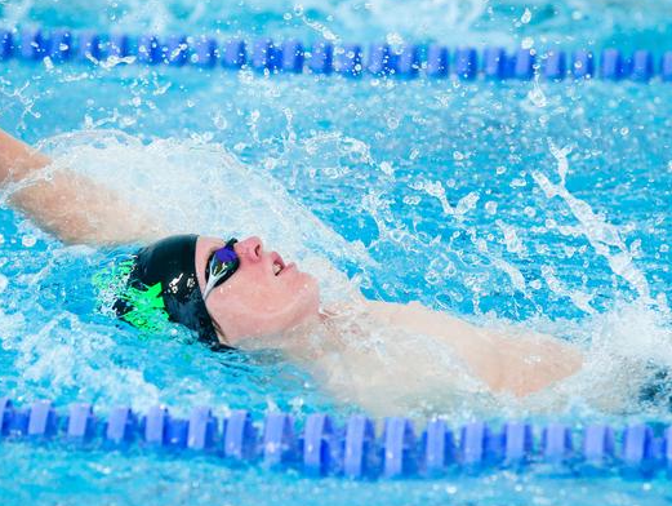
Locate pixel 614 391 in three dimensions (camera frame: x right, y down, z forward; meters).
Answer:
(0.56, 0.28, 4.84)

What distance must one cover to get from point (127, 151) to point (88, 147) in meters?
0.16

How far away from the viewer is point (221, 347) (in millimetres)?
5033

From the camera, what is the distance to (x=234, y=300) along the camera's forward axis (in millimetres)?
4861

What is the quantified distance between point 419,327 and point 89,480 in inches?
36.5

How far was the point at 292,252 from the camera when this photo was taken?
596cm

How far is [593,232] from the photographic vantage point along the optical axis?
6.41 meters

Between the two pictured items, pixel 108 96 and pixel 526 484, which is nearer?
pixel 526 484

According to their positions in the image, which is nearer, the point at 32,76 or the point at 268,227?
the point at 268,227

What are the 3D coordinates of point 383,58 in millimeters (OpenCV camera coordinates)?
(161, -655, 8152)

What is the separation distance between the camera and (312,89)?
8024 mm

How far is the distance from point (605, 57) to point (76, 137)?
6.62 feet

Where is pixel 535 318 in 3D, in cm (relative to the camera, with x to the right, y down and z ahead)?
(47, 15, 569)

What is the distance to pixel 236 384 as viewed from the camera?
199 inches

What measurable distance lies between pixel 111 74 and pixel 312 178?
55.3 inches

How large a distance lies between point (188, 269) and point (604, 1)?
451 cm

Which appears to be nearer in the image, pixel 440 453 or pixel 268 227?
pixel 440 453

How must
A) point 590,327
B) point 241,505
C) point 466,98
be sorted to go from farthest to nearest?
point 466,98 > point 590,327 > point 241,505

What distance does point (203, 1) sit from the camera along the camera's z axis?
9153mm

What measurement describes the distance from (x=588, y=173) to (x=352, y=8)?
7.45 feet

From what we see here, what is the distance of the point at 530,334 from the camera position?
5.33 metres

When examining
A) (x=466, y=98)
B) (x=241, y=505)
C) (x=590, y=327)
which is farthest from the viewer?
(x=466, y=98)

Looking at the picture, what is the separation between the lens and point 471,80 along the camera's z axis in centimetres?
798
